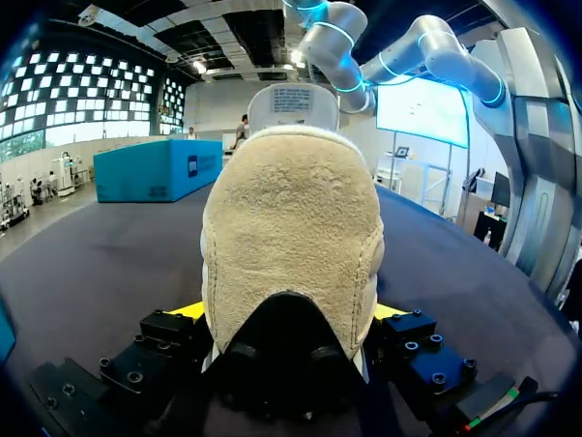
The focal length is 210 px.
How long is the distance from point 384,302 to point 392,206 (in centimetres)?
37.7

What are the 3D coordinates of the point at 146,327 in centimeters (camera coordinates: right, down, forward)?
(-6.0, 4.5, 6.0)

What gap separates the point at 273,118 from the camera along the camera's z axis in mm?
142

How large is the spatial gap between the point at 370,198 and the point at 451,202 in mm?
3696

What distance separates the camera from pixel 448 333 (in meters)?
0.11

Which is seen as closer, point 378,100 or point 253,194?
point 253,194

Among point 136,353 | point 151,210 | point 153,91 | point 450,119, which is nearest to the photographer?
point 136,353

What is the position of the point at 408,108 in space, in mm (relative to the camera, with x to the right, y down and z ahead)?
(1133, -1069, 1531)

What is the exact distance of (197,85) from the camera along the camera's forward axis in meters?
5.48

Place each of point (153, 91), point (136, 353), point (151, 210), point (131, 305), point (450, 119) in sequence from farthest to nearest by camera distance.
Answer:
point (153, 91) > point (450, 119) > point (151, 210) > point (131, 305) > point (136, 353)

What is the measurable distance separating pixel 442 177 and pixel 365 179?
3.65 meters

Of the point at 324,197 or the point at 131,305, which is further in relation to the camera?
the point at 131,305

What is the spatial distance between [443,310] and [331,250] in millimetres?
156

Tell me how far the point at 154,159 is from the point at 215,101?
7.05 m

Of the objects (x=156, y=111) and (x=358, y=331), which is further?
(x=156, y=111)

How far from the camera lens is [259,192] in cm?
6.6

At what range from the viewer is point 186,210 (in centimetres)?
35.3

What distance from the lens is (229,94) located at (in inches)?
226.87

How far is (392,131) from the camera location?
1.67 m

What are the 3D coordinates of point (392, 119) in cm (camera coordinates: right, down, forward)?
(98.1, -96.1, 163.0)

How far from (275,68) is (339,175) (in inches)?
265.47

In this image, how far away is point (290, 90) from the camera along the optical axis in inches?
5.40

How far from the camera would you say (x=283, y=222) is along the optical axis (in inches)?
2.59
